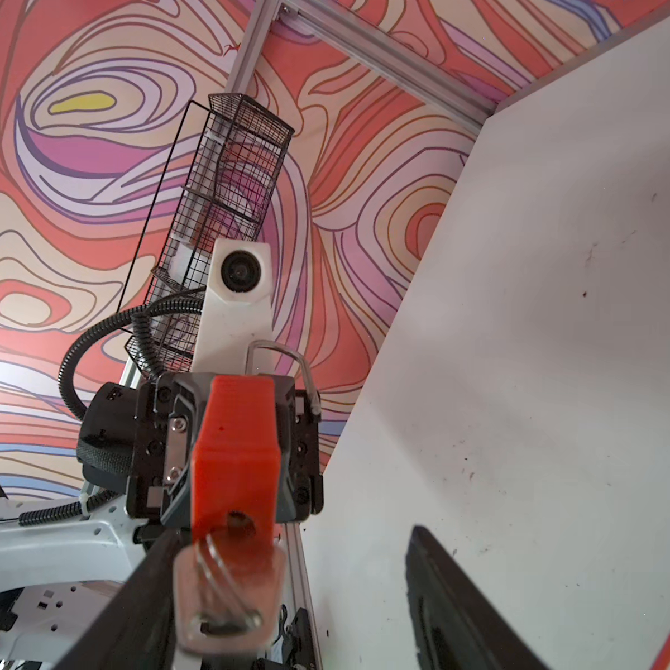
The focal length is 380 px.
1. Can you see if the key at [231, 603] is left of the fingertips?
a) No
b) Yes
b
